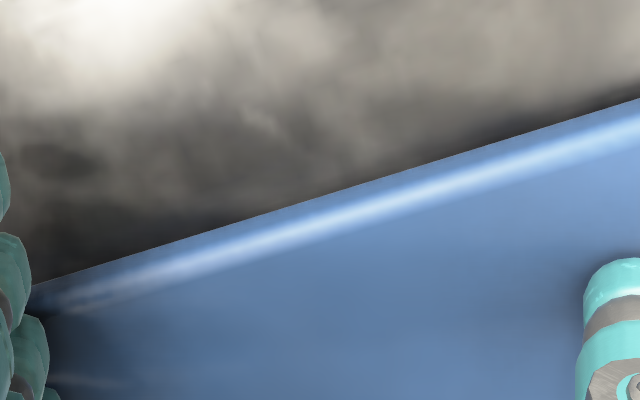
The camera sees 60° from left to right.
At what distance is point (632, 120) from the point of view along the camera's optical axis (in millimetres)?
163

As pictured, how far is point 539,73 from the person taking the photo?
0.18 metres

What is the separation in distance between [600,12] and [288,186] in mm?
113

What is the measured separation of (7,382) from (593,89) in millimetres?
188

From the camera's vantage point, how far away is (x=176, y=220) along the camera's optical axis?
193 millimetres

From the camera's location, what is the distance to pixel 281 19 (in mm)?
170

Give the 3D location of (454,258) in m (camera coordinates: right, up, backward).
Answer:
(0.042, -0.018, -0.173)

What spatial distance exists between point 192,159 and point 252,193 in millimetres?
23

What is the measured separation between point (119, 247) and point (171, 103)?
5.7 cm

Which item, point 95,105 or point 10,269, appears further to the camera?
point 95,105

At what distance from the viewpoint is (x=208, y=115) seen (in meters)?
0.18

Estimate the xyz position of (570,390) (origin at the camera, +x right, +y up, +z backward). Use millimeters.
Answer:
(88, -67, -193)

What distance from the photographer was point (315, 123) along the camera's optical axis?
182 millimetres

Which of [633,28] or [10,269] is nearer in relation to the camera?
[10,269]

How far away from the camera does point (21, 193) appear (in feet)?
0.62

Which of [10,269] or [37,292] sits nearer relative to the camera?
[10,269]

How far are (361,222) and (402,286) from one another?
26 mm

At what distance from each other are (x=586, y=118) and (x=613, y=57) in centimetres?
2.3

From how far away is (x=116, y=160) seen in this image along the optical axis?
18.5cm

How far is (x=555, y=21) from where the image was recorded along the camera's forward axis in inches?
6.77

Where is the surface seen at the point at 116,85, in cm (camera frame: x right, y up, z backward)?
(-6.5, 3.7, -17.6)
